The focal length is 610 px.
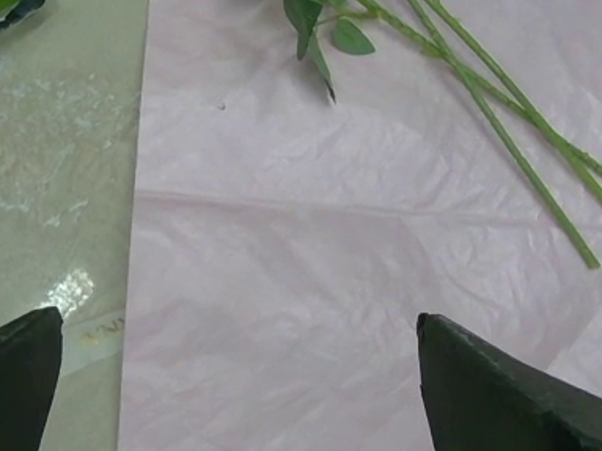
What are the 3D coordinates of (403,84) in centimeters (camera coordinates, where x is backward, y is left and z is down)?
(-38.6, -6.4, -8.8)

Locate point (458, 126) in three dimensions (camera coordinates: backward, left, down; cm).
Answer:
(-39.2, -9.9, -6.3)

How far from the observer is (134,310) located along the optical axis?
13.64 inches

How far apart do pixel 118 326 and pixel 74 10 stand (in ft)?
0.613

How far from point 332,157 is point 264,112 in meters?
0.049

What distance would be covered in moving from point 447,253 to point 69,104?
244 mm

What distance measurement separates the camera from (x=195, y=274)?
354mm

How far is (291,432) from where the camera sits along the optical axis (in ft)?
1.183

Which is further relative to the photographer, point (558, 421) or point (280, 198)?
point (280, 198)

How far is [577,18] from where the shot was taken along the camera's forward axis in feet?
1.350

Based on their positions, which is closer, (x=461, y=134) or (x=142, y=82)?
(x=142, y=82)

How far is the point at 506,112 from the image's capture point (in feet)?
1.307

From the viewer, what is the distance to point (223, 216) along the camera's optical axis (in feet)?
1.178

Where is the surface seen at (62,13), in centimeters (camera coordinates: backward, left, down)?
(-35.1, 14.0, -12.5)

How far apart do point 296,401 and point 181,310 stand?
0.086m

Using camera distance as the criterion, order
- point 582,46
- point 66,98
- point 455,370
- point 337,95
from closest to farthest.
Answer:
point 455,370, point 66,98, point 337,95, point 582,46

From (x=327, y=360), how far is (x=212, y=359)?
0.068 meters

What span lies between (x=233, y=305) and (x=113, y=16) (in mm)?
185

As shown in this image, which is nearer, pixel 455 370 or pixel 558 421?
pixel 558 421

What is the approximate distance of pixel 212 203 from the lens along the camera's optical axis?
0.358 m

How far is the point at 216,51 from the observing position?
36.4cm

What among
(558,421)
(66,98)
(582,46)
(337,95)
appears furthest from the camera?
(582,46)

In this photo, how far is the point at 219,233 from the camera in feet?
1.175
